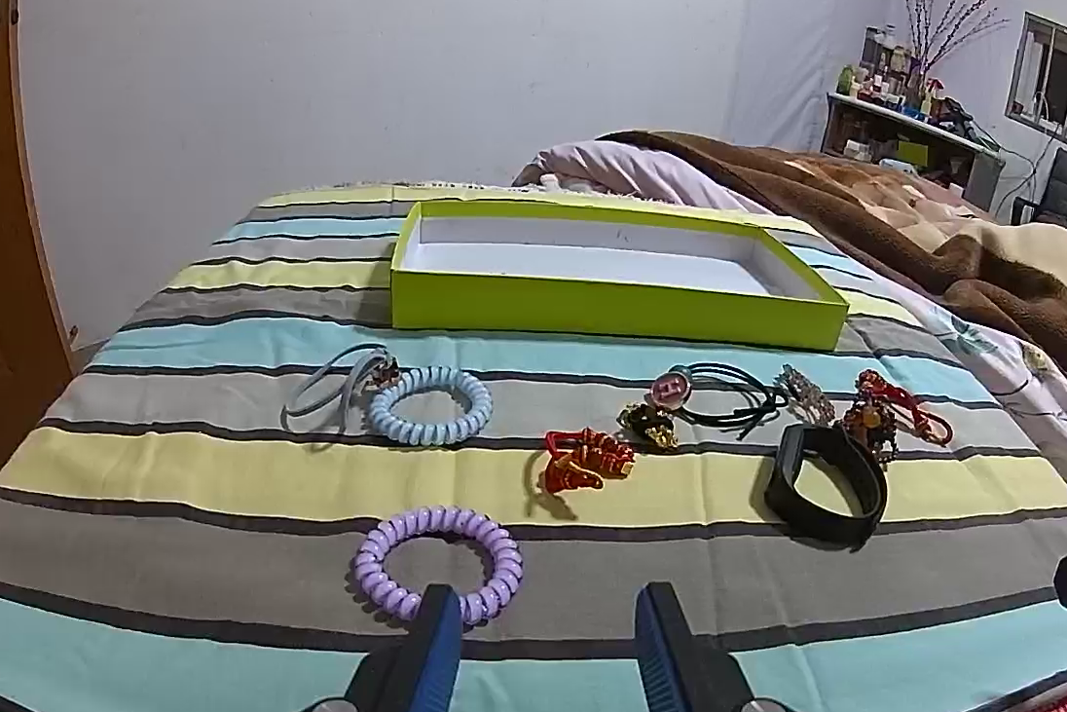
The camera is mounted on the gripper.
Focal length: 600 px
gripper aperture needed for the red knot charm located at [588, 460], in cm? Approximately 3.7 cm.
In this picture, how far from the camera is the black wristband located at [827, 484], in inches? 9.8 in, roughly.
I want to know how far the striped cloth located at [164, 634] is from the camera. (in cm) The striped cloth located at [164, 634] sits about 15.6 cm away.
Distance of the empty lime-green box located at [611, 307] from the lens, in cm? 32.3 cm, roughly.
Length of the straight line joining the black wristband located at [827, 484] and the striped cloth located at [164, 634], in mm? About 270 mm apart.
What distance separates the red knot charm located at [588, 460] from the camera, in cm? Looks like 24.3 cm.
